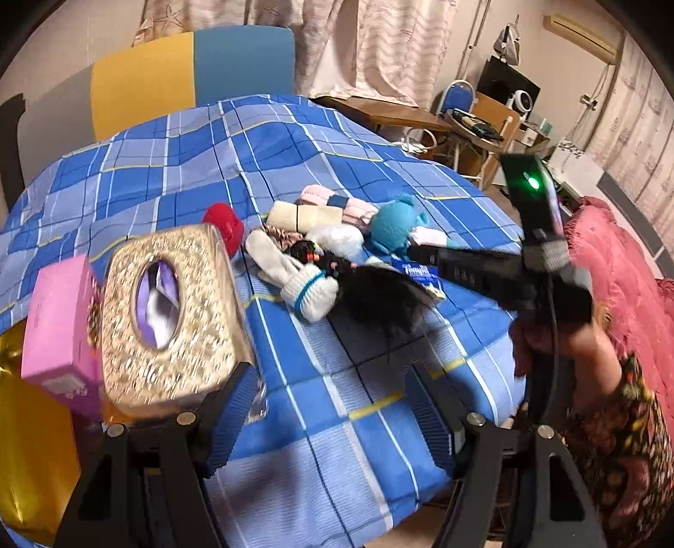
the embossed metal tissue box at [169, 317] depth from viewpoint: 15.2 cm
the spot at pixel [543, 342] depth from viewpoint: 13.7 cm
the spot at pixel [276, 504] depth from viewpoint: 15.2 cm
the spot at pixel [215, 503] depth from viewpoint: 14.0 cm
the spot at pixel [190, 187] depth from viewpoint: 45.3 cm
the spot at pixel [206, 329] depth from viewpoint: 15.2 cm
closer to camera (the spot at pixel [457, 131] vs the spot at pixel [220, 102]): the spot at pixel [220, 102]
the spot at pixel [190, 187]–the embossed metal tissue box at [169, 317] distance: 40.8 cm
